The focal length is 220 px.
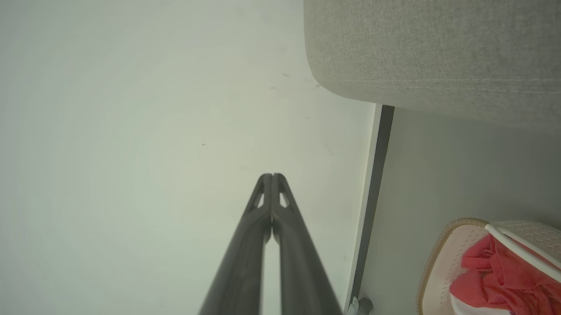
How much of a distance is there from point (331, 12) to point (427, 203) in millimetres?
541

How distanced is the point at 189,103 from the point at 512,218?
75.7 centimetres

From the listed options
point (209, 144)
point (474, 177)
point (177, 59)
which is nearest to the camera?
point (474, 177)

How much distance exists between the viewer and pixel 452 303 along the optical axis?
1.431ft

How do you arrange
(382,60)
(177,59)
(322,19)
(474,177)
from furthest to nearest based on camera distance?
(177,59) > (474,177) > (322,19) > (382,60)

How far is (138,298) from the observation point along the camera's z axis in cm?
85.3

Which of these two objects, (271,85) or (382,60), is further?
(271,85)

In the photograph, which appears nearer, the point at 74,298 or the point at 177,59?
the point at 177,59

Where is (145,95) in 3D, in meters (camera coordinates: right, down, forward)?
(-0.353, -0.203, 0.557)

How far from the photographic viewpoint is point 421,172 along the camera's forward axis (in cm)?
60.4

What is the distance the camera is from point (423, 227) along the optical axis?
2.003 ft

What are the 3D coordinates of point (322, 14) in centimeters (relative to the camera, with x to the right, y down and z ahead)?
(5.8, -22.9, 30.8)

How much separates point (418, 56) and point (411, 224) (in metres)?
0.62

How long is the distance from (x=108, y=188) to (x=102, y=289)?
18.44 inches

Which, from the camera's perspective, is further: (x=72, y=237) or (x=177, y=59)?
(x=72, y=237)

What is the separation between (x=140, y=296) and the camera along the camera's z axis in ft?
2.78

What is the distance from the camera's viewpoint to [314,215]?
79.4 cm

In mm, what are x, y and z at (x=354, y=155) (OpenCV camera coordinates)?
(236, -59, 709)

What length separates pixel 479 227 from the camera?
0.34m

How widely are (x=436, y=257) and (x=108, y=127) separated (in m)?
0.83

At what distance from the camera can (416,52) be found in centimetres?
16.8

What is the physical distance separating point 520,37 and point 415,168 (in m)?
0.58

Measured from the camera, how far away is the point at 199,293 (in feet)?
2.88
